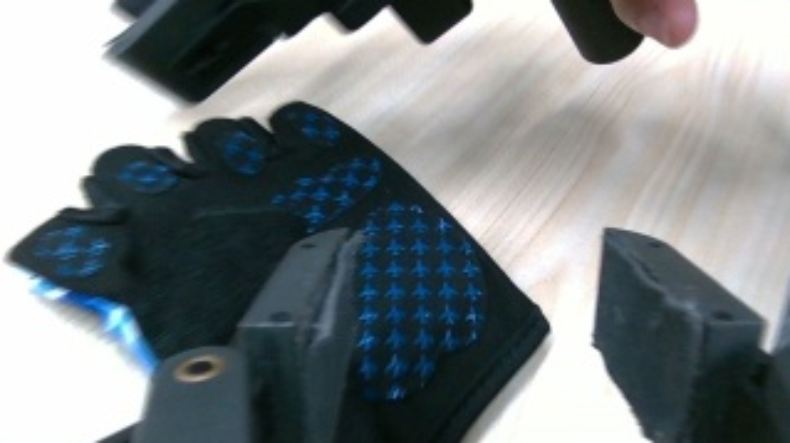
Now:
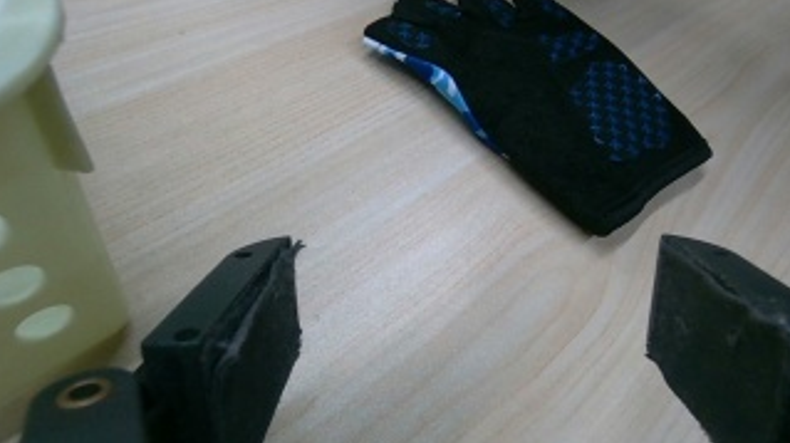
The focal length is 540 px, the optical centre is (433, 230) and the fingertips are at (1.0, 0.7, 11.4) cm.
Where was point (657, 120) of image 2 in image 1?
[466, 291]
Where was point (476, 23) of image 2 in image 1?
[200, 187]
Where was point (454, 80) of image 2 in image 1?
[135, 322]
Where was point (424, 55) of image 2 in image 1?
[93, 287]
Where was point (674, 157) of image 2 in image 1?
[491, 356]
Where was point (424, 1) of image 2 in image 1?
[127, 164]
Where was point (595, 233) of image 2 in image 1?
out of view
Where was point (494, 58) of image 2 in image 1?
[200, 267]
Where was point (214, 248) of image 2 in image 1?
out of view
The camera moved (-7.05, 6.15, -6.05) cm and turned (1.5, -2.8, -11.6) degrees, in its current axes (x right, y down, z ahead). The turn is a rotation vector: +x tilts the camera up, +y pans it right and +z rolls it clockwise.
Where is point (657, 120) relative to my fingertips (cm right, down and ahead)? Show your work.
Same point in image 1: (466, 291)
Lens distortion: small
With the camera's turn undone = (466, 291) rotated by (-1.5, 2.8, 11.6) degrees = (478, 314)
Disparity in y = 314 - 120 = 194 px
Pixels from centre = 314 - 230 = 84 px
Depth = (focal length × move down - pixels from centre × move ahead) / disparity = (540 × 6.15 - 84 × (-6.05)) / 194 = (3321 - (-508.2)) / 194 = 3829.2 / 194 = 19.7 cm
Right of the camera = (x - centre x) × depth / focal length = (657 - 433) × 19.7 / 540 = 8.2 cm
Down from the camera = (y - centre y) × depth / focal length = (120 - 230) × 19.7 / 540 = -4.0 cm
Offset = (right, down, depth) - fingertips = (8.2, -4.0, 19.7) - (1.0, 0.7, 11.4) = (7.2, -4.7, 8.3) cm
Between the fingers? no
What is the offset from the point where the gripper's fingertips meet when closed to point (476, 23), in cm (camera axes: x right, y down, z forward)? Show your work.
Same point in image 1: (200, 187)
Lens distortion: small
With the camera's turn undone = (200, 187) rotated by (-1.5, 2.8, 11.6) degrees = (243, 159)
Disparity in x = 243 - 476 = -233 px
Pixels from centre = 243 - 433 = -190 px
Depth = (focal length × move right - pixels from centre × move ahead) / disparity = (540 × (-7.05) - (-190) × (-6.05)) / (-233) = (-3807 - 1149.5) / (-233) = -4956.5 / (-233) = 21.3 cm
Right of the camera = (x - centre x) × depth / focal length = (476 - 433) × 21.3 / 540 = 1.7 cm
Down from the camera = (y - centre y) × depth / focal length = (23 - 230) × 21.3 / 540 = -8.2 cm
Offset = (right, down, depth) - fingertips = (1.7, -8.2, 21.3) - (1.0, 0.7, 11.4) = (0.7, -8.9, 9.9) cm
Between the fingers? no
